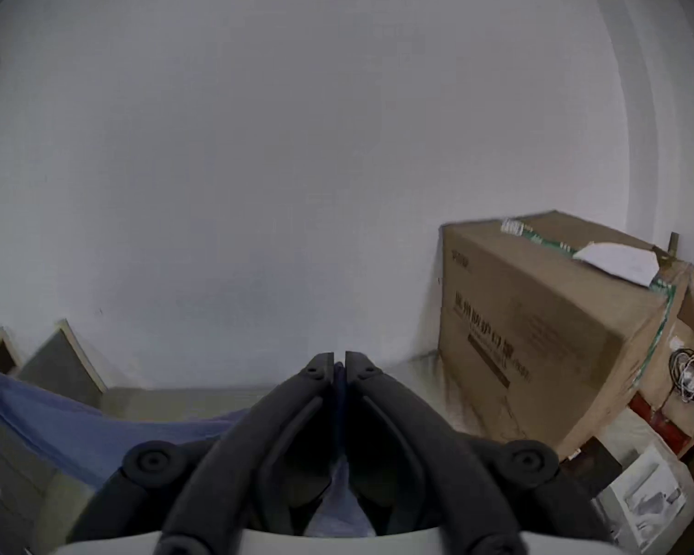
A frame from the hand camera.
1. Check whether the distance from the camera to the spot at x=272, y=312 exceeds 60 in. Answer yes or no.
no
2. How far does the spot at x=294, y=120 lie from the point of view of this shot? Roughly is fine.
23 in
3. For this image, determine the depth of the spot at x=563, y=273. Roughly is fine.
15 in
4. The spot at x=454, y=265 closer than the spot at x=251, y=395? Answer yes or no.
yes
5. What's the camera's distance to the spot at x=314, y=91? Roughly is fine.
21 in
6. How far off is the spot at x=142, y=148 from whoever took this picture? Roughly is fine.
21 in
